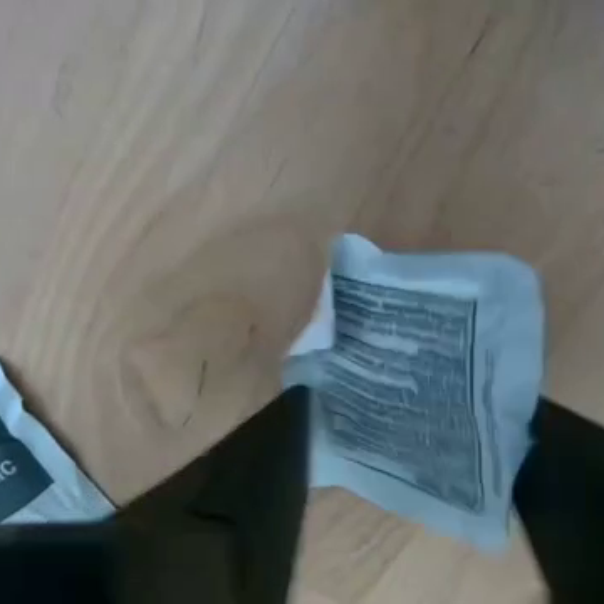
<question>I'm trying to aim at the small white packet seen at x=416, y=349 — tell me the sideways and up/down shift. Use m. A rough figure will do. Digits only. Count left and up as positive.</question>
<answer>[+0.00, +0.02]</answer>
